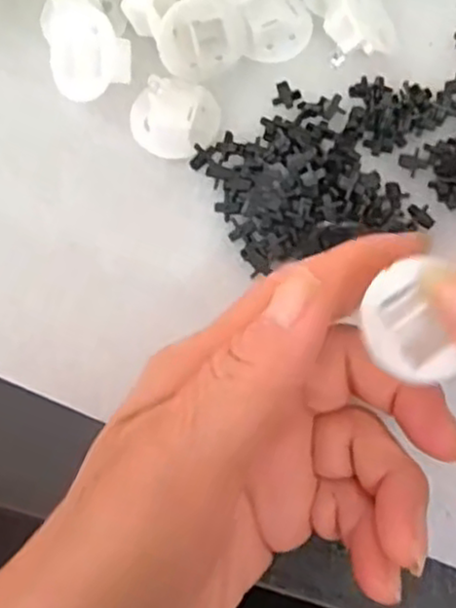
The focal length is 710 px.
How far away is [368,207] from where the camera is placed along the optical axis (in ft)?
0.81

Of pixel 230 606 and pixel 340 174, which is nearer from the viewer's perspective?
pixel 230 606

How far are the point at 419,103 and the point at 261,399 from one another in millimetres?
145

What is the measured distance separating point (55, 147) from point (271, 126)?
0.266 feet

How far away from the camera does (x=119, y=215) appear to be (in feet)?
0.85

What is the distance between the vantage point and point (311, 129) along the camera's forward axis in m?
0.26

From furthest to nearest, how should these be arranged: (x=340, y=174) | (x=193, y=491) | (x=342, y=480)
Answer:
1. (x=340, y=174)
2. (x=342, y=480)
3. (x=193, y=491)

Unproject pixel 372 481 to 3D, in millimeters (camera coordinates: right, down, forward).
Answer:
(42, 51, 204)

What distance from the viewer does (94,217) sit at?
259mm

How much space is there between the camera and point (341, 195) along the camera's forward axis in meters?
0.24

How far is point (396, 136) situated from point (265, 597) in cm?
24.4

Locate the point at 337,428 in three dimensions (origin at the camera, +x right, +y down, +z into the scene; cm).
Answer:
(3.3, 3.7, 21.4)

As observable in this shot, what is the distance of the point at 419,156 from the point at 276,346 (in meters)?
0.12

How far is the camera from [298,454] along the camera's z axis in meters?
0.21

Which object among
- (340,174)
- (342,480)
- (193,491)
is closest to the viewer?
(193,491)

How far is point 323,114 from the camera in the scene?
0.26 meters

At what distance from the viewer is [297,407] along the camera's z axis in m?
0.21

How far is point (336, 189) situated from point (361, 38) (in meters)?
0.06

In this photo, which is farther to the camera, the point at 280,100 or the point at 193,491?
the point at 280,100

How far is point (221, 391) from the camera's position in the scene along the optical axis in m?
0.17

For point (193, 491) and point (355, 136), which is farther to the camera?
point (355, 136)

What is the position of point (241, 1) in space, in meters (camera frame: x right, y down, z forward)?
(0.005, -0.110, 0.252)
